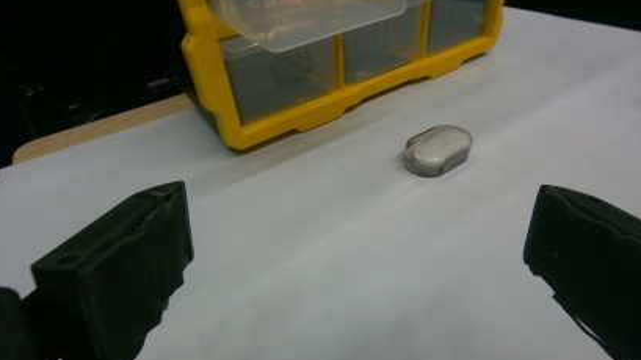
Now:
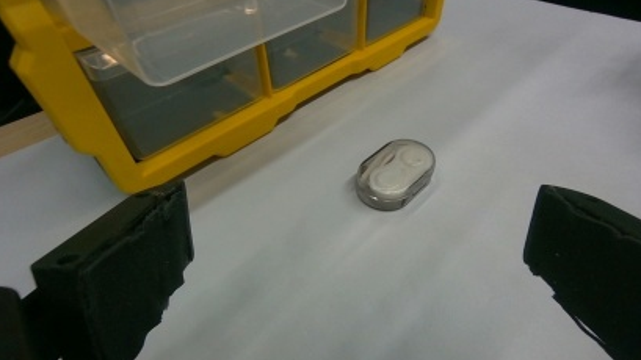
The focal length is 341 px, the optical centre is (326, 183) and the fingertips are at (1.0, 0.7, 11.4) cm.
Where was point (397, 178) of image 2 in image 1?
[437, 151]
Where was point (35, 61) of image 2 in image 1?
[197, 42]
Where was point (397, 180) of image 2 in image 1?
[436, 152]
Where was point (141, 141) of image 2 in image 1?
[245, 111]
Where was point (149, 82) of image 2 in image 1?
[270, 49]
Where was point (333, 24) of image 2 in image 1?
[399, 40]
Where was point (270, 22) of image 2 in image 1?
[348, 20]
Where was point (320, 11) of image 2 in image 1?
[384, 14]
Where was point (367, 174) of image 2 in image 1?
[413, 148]
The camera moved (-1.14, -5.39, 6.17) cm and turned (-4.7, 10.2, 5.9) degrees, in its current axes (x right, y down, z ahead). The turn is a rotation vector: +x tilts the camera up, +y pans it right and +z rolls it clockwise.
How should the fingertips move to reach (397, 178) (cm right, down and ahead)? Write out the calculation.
Match in image 1: (437, 151)
Lens distortion: small
With the camera's turn undone = (437, 151) rotated by (4.7, -10.2, -5.9) degrees = (369, 116)
Shift in y = 116 - 178 = -62 px
Pixels from centre = 116 - 183 = -67 px
Depth = (focal length · move down - pixels from centre · move ahead) / shift = (341 · (-5.39) - (-67) · 6.17) / (-62) = (-1837.99 - (-413.39)) / (-62) = -1424.6 / (-62) = 23.0 cm
Right of the camera = (x - centre x) · depth / focal length = (397 - 326) · 23.0 / 341 = 4.8 cm
Down from the camera = (y - centre y) · depth / focal length = (178 - 183) · 23.0 / 341 = -0.3 cm
Offset = (right, down, depth) - fingertips = (4.8, -0.3, 23.0) - (1.0, 0.7, 11.4) = (3.8, -1.0, 11.6) cm
Is that point where the fingertips would close? no
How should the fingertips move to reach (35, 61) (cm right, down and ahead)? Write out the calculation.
Match in image 1: (197, 42)
Lens distortion: small
With the camera's turn undone = (197, 42) rotated by (4.7, -10.2, -5.9) degrees = (97, 12)
Shift in x = 97 - 35 = 62 px
Pixels from centre = 97 - 326 = -229 px
Depth = (focal length · move right - pixels from centre · move ahead) / shift = (341 · (-1.14) - (-229) · 6.17) / 62 = (-388.74 - (-1412.93)) / 62 = 1024.19 / 62 = 16.5 cm
Right of the camera ≈ -14.2 cm
Down from the camera ≈ -6.0 cm
Offset = (right, down, depth) - fingertips = (-14.2, -6.0, 16.5) - (1.0, 0.7, 11.4) = (-15.2, -6.7, 5.1) cm
Is that point where the fingertips would close? no
